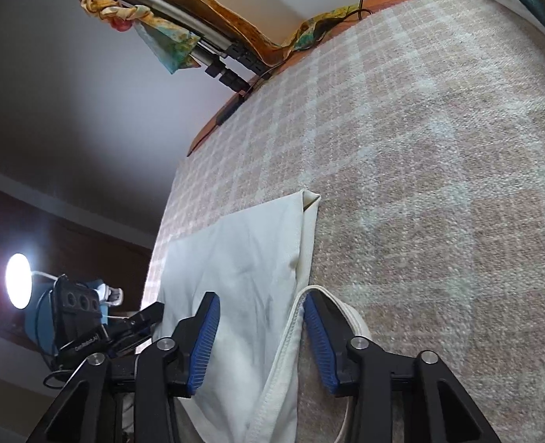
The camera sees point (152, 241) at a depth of 155.2 cm.
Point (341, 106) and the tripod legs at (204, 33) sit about 22.9 cm from each other.
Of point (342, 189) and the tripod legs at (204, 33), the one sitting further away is the tripod legs at (204, 33).
